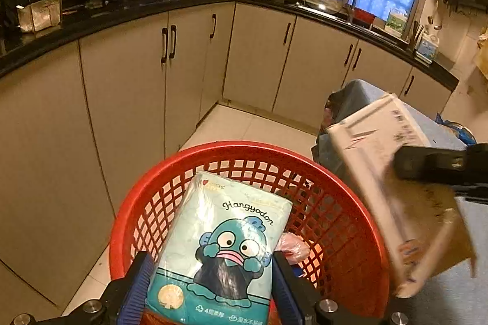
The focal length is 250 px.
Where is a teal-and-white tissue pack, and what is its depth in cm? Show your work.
Pixel: (211, 281)
Opposite edges: (165, 239), (271, 271)
Size in pixels = √((271 − 165)² + (271 − 239)²) = 111 px
Real size ≈ 4.9 cm
Distance = focal length × real size / size in pixels = 250 × 4.9 / 111 = 11.0 cm
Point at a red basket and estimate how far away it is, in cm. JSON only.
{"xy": [327, 215], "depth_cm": 22.5}
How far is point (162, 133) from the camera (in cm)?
102.6
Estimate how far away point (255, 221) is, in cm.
11.5
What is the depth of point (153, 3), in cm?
56.8
